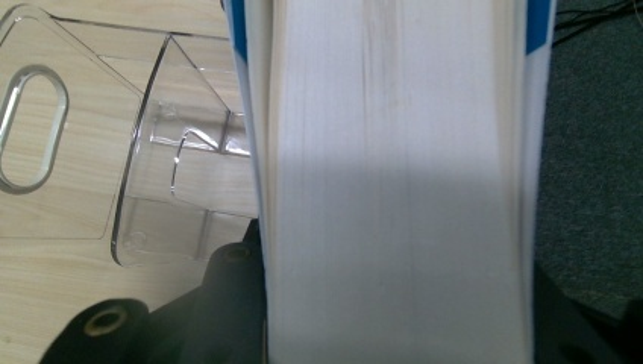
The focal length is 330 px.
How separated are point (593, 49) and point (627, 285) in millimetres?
680

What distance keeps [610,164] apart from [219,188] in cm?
109.5

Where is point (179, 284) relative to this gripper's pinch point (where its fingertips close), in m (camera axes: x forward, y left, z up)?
(0.180, 0.135, -0.085)

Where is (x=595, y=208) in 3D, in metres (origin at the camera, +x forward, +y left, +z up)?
(0.904, -0.758, -0.075)

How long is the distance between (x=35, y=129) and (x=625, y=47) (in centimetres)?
138.7

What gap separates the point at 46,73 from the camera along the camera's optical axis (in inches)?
8.10

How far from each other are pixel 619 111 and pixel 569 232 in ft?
1.26

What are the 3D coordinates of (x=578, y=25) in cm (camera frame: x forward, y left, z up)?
(99.6, -78.4, 47.6)

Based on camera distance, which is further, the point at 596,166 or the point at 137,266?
the point at 596,166

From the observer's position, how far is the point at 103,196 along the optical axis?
0.31 metres

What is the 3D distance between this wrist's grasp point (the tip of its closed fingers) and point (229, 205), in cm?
21.2

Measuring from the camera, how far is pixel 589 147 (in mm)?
930

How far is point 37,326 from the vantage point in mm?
293

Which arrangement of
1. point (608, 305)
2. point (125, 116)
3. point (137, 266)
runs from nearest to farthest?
1. point (137, 266)
2. point (125, 116)
3. point (608, 305)

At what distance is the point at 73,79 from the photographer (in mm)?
336

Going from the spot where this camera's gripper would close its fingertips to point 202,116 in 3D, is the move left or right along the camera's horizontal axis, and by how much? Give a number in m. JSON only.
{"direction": "left", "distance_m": 0.124}

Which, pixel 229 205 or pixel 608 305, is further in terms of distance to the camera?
pixel 608 305

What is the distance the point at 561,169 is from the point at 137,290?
3.491ft

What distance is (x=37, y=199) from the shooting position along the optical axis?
31.4 cm

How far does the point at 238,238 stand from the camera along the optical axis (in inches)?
11.66

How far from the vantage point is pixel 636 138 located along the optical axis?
92.2 cm

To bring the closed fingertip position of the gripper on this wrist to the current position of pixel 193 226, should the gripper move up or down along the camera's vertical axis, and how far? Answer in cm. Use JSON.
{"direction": "down", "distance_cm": 3.5}

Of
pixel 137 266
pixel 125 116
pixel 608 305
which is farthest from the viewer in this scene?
pixel 608 305

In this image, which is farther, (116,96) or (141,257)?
(116,96)

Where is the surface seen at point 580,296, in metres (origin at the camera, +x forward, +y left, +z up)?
(0.873, -0.692, -0.307)

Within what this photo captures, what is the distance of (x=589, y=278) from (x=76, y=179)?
1.14 metres

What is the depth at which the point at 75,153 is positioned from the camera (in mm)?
320
